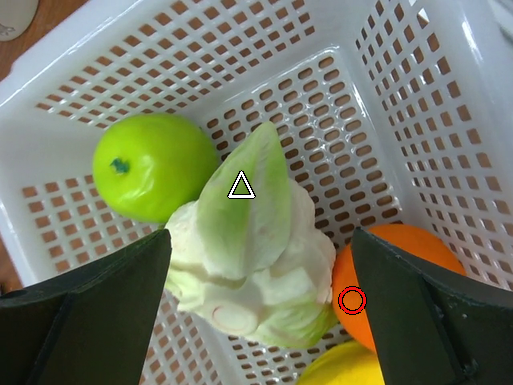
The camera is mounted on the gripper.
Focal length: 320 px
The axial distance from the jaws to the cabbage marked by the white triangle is 1.0 inches.
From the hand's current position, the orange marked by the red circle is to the right.
